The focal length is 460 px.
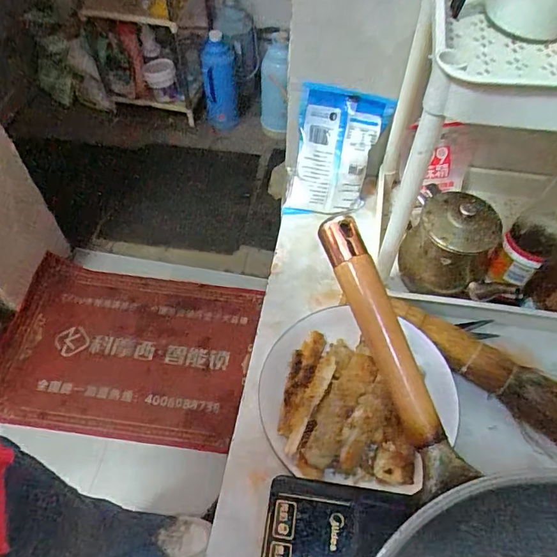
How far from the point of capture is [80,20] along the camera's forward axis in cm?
149.6

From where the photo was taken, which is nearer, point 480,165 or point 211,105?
point 480,165

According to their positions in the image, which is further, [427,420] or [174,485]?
[174,485]

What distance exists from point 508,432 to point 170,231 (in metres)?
1.497

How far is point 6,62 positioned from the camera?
1679 millimetres

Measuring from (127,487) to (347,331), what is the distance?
2.829 feet

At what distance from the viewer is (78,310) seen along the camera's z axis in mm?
1359

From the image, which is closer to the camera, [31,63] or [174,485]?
[174,485]

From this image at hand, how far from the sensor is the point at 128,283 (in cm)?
142.6

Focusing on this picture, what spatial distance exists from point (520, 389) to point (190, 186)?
5.033 ft

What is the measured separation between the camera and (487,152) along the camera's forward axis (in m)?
0.601

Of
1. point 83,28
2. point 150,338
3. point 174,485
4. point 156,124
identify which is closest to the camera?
point 174,485

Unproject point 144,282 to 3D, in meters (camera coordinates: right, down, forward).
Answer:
(-0.416, 0.013, 1.431)

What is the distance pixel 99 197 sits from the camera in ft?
6.196

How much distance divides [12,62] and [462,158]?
1755mm

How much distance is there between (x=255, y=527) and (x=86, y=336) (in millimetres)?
1033

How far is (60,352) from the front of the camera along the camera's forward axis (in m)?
1.291

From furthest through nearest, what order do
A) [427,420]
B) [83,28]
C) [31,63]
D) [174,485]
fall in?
[31,63]
[83,28]
[174,485]
[427,420]

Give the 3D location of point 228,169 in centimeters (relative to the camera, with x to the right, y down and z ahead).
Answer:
(-19.2, -42.3, 179.6)

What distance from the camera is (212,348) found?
1.296 m

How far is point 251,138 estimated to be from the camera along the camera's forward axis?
6.073 ft

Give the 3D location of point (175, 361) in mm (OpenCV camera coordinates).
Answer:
(-285, 231, 1279)

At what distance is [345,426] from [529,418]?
19.4 cm
